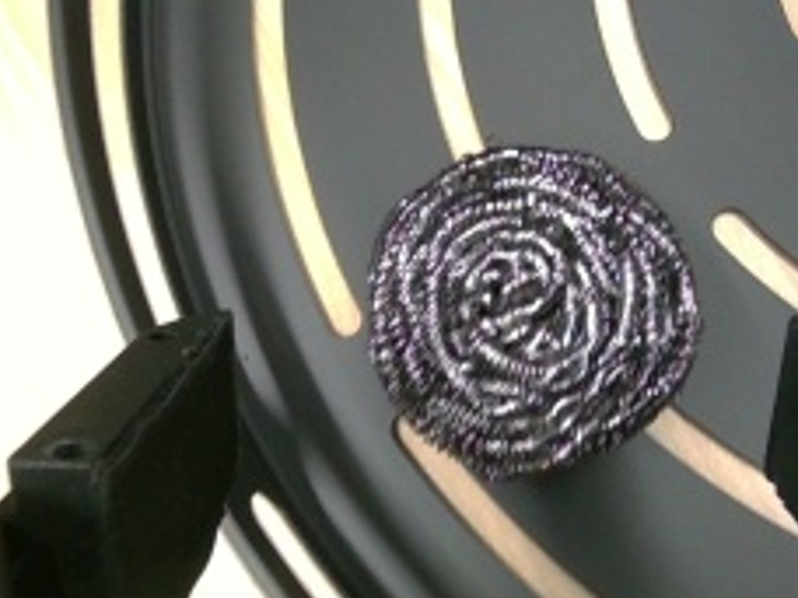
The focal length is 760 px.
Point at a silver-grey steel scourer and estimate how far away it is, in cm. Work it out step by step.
Location: (530, 281)
Edge pixels: (382, 381), (673, 236)
Span in pixels = √((673 − 382)² + (381 − 236)²) = 325 px
Actual span ≈ 5.6 cm
Depth = focal length × actual span / span in pixels = 760 × 5.6 / 325 = 13.1 cm
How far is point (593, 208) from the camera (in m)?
0.13
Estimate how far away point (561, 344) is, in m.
0.13
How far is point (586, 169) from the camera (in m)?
0.13
